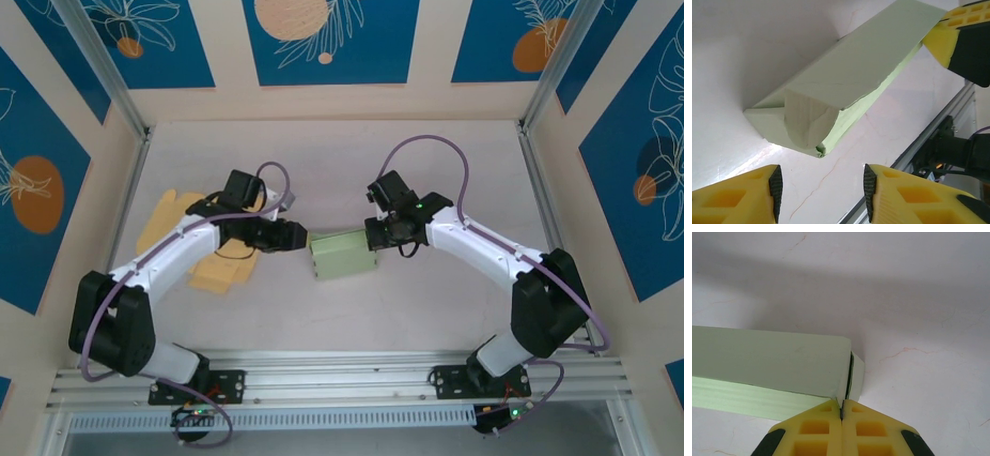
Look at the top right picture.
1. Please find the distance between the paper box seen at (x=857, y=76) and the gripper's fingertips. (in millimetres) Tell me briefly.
About 60 mm.
